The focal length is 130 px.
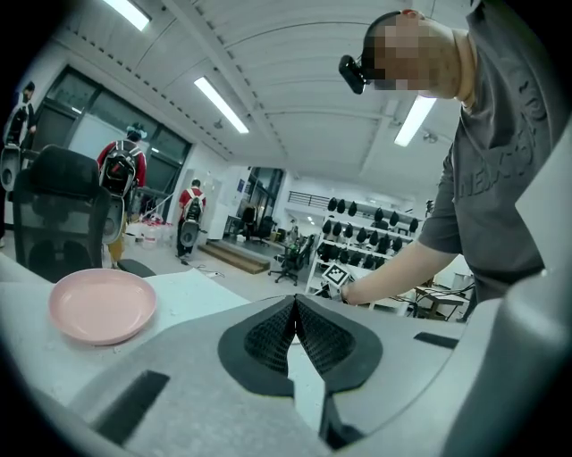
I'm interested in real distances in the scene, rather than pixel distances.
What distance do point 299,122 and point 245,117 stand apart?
3.496 feet

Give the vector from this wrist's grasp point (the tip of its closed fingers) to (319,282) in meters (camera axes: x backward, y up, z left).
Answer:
(-2.435, -1.032, -0.555)

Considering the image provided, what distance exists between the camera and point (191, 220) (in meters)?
2.090

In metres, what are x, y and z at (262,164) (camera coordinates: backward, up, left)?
(-3.575, 1.787, 0.809)

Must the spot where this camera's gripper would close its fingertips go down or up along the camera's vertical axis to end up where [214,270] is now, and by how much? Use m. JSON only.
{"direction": "down", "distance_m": 0.715}

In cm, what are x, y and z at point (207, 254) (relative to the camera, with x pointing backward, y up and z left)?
(-281.8, -62.6, 192.3)

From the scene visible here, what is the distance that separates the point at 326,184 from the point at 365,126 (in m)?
3.357

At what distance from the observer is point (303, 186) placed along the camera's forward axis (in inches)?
207.32

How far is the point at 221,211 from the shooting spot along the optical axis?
3559mm

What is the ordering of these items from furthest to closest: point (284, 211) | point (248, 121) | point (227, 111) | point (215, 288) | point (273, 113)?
1. point (284, 211)
2. point (248, 121)
3. point (273, 113)
4. point (227, 111)
5. point (215, 288)

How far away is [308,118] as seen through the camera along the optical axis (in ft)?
6.228

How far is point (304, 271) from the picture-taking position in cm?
368.4

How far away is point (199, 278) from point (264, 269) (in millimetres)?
2633

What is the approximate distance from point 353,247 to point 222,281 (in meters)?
2.267

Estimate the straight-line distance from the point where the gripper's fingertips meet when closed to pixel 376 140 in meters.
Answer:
2.518

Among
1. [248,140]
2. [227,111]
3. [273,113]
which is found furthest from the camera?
[248,140]

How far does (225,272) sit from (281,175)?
13.697 feet

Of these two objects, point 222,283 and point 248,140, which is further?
point 248,140

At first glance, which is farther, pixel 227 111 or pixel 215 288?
pixel 227 111

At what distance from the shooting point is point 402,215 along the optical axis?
2.082 m

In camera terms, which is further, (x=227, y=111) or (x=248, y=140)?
(x=248, y=140)

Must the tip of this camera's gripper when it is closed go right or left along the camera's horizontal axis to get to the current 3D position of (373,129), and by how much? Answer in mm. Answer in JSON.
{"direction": "right", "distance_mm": 1311}

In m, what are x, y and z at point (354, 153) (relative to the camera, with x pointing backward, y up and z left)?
(-2.499, 1.561, -1.331)

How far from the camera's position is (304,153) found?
3.009 metres

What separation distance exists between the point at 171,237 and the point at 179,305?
3279 mm

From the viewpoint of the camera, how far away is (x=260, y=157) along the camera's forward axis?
3564 mm

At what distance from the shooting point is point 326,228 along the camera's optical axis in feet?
7.797
